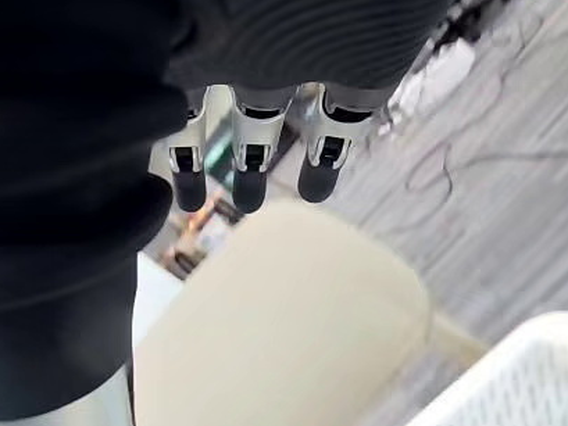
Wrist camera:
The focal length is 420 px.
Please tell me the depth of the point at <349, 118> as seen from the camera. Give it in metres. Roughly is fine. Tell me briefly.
Roughly 0.14 m from the viewpoint.
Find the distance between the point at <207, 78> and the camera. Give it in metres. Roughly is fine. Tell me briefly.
About 0.08 m from the camera.
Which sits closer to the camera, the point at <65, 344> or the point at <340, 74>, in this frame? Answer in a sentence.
The point at <65, 344> is closer.
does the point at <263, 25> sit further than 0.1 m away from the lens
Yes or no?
no
